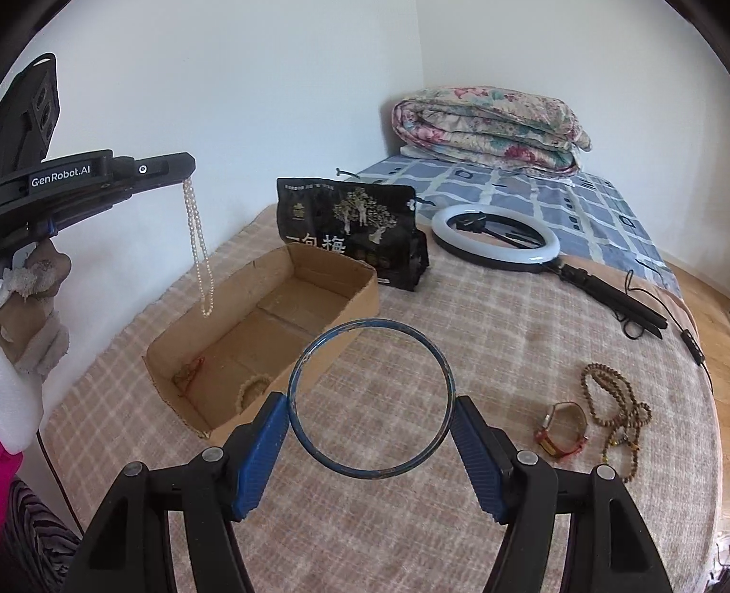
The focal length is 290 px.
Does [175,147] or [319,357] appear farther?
[175,147]

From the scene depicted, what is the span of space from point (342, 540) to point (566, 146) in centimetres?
115.8

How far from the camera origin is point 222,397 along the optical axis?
0.283 metres

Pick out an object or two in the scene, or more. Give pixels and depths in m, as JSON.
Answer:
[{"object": "box", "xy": [263, 332], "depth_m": 0.357}]

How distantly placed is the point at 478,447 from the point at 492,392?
0.220 meters

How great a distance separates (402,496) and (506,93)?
1144 millimetres

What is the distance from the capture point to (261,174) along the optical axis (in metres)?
0.625

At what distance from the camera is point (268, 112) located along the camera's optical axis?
0.572 m

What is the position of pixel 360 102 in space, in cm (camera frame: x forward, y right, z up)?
(86.1, -1.6, 68.0)

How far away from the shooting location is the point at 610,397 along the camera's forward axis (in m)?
0.231

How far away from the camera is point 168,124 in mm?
375

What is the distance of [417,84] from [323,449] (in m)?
1.564

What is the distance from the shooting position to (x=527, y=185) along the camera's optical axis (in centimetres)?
80.6

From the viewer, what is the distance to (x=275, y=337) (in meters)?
0.349

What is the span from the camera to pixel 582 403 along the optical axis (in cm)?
23.5

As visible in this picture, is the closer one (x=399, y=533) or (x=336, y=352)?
(x=399, y=533)

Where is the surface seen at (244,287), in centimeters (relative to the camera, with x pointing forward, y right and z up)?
(38.1, -16.5, 1.4)

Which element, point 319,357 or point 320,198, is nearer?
point 319,357
